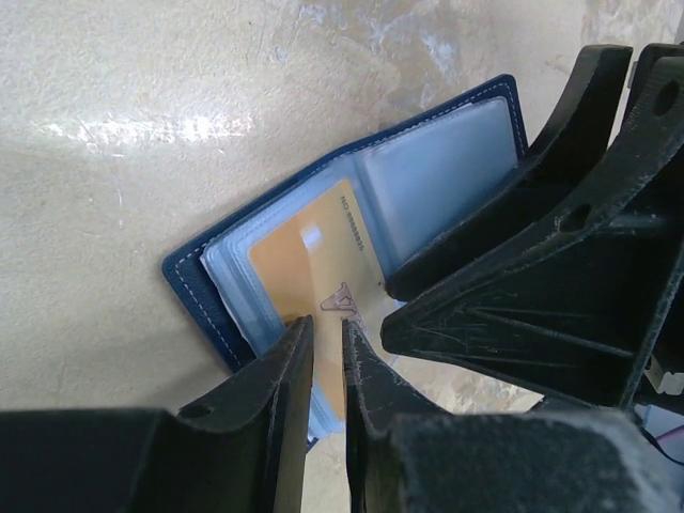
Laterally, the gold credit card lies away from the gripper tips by 0.004 m to the left.
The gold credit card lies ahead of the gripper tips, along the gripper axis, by 0.023 m.
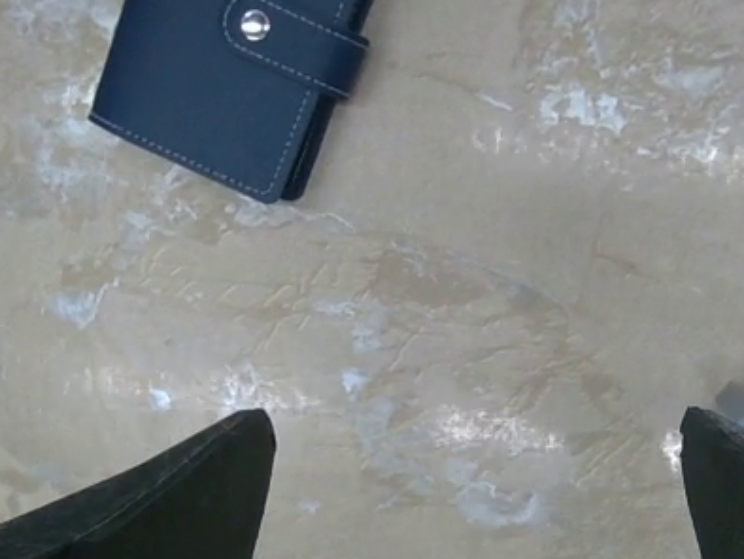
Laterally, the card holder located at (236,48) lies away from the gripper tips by 0.077 m to the left.
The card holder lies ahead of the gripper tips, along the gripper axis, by 0.141 m.
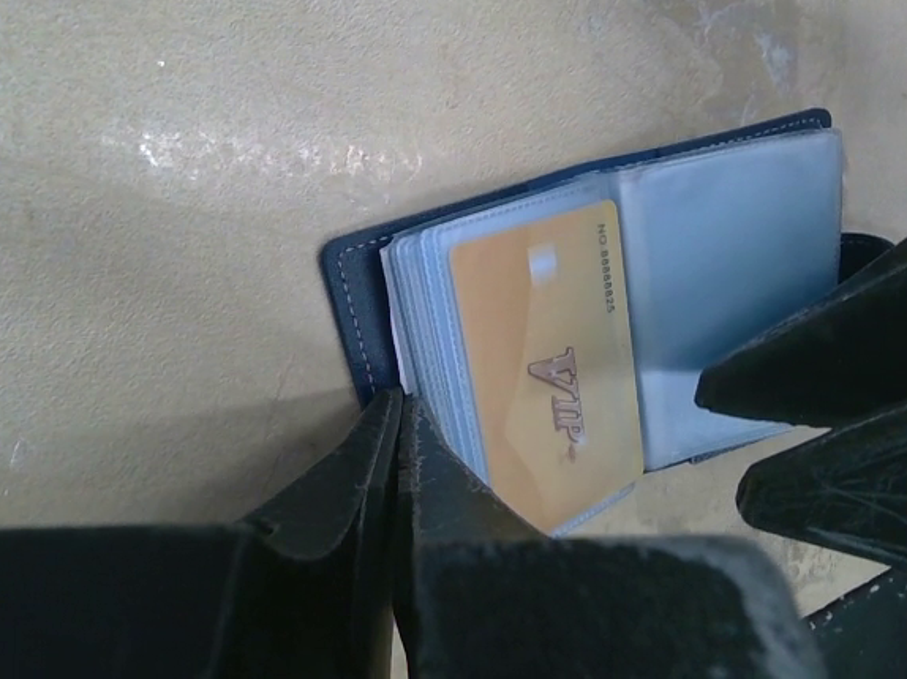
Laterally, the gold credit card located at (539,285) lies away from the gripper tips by 0.035 m to the right.
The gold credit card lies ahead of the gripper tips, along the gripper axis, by 0.027 m.
